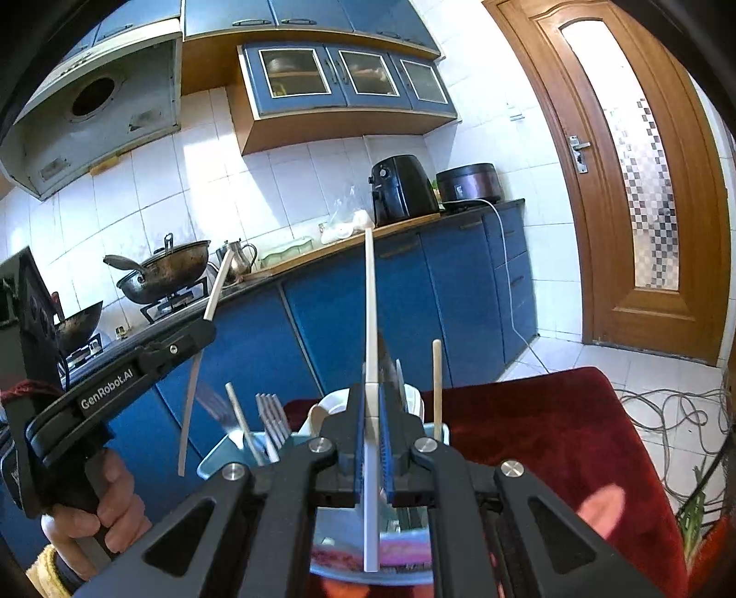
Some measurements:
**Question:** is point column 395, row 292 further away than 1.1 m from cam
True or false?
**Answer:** False.

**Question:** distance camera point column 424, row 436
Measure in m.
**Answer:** It's 0.086 m away.

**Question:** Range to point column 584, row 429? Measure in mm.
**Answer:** The camera is 240 mm from point column 584, row 429.

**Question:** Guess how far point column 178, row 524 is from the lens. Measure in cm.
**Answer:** Roughly 4.2 cm from the viewpoint.

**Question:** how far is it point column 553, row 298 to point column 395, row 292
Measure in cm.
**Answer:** Straight line: 102.3 cm.

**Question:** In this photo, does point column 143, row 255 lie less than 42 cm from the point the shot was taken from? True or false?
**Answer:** False.

